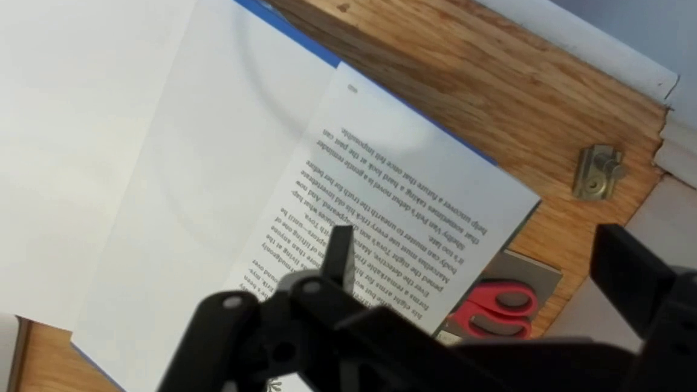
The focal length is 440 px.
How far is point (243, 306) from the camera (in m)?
0.10
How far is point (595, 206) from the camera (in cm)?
27.9
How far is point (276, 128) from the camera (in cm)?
19.4
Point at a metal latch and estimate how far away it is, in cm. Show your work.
Location: (596, 178)
Endpoints: (594, 200), (606, 144)
Apparent size = √((606 − 594)² + (200 − 144)²) = 57 px
Actual size ≈ 3.5 cm
Distance from the camera = focal length × actual size ÷ apparent size = 440 × 3.5 ÷ 57 = 27.0 cm
